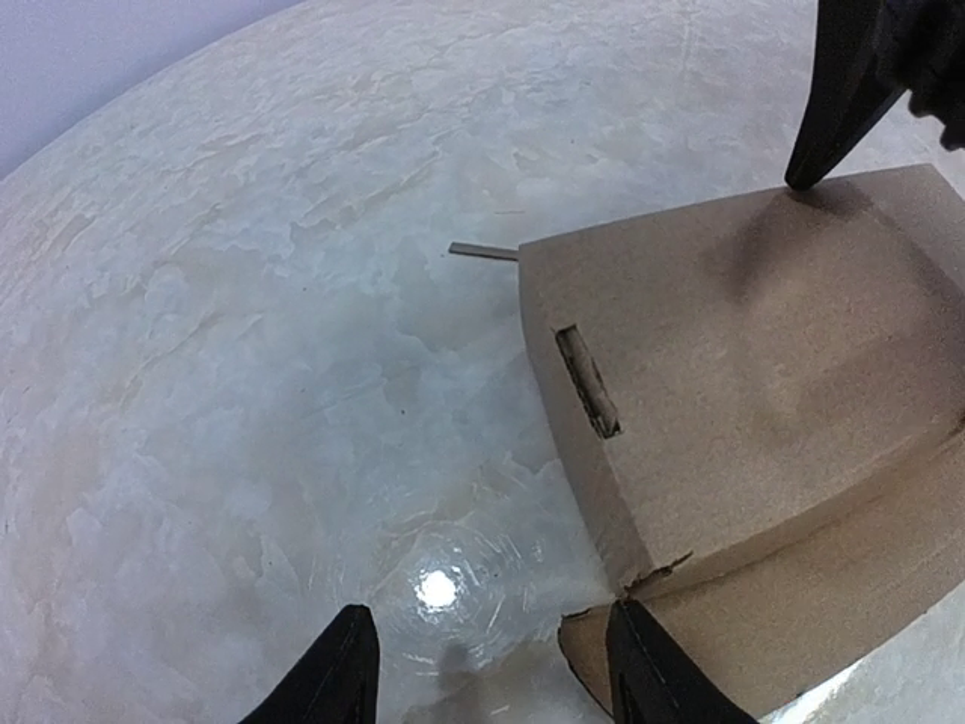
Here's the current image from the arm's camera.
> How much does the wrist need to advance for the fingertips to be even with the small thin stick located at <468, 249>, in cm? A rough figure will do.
15 centimeters or so.
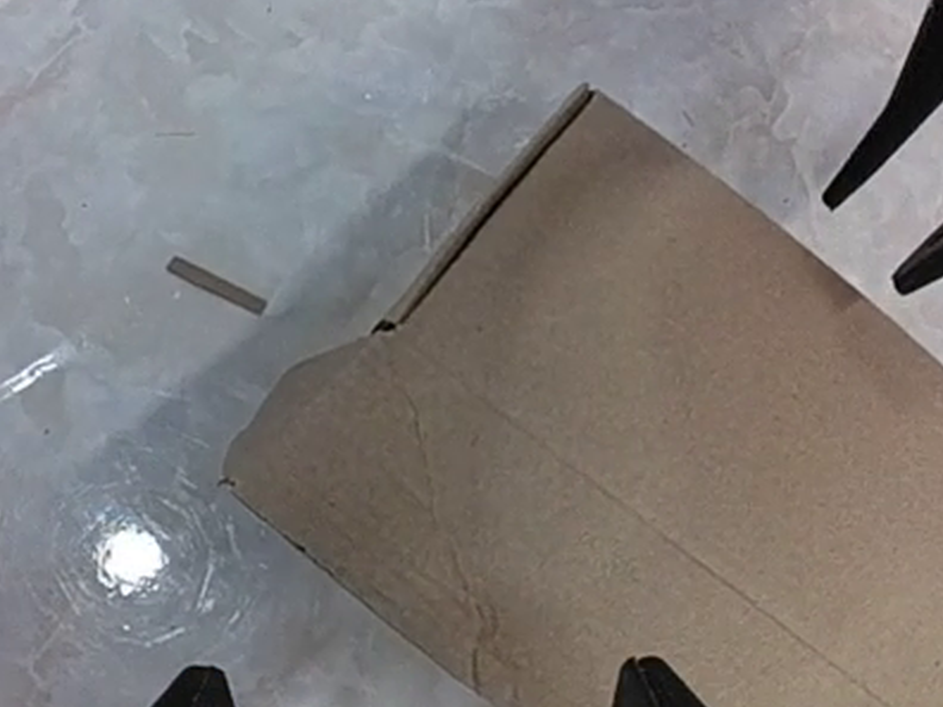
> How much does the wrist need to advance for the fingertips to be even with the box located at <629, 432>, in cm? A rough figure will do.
8 centimeters or so.
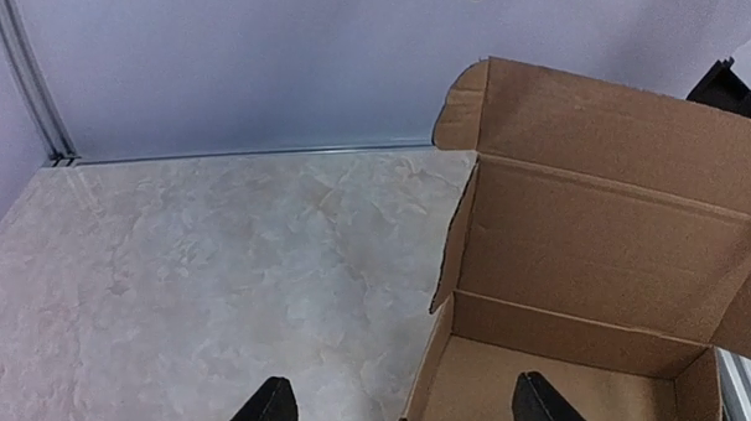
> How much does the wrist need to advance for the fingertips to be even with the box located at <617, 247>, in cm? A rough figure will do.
11 centimeters or so.
